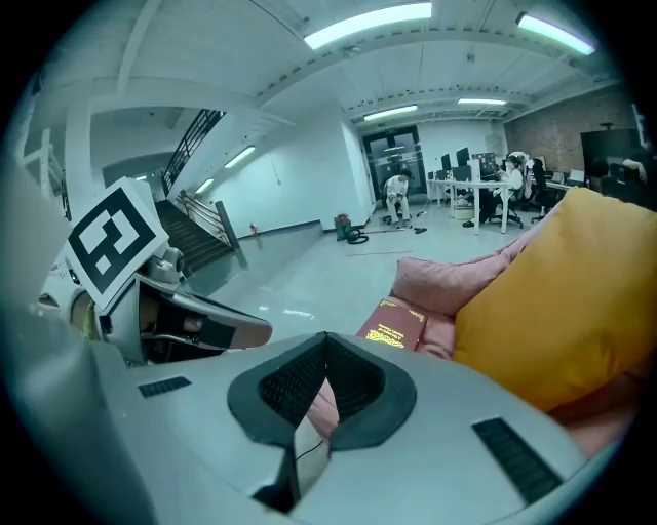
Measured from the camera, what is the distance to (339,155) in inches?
108.89

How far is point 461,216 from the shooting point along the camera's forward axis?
2.32 m

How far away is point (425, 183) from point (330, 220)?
3.38 meters

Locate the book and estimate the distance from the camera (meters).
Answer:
(395, 324), 0.429 meters

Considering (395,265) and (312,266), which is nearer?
(395,265)

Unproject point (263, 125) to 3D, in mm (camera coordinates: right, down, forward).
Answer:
(-1412, -2903, 2564)

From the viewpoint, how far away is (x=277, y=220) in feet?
13.02

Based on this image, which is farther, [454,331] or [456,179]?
[456,179]

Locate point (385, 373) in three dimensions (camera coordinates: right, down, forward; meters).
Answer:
(0.025, 0.051, 0.058)

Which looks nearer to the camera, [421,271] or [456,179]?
[421,271]

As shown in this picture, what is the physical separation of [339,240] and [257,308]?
6.169ft

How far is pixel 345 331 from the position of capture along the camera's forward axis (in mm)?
1029

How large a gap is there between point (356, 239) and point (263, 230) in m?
2.94

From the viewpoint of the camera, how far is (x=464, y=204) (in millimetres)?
2236

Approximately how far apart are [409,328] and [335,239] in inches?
103.73

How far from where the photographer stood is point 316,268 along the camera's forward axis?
6.711 feet

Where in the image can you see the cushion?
(559, 298)

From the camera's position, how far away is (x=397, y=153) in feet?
12.98

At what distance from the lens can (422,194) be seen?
4250 millimetres
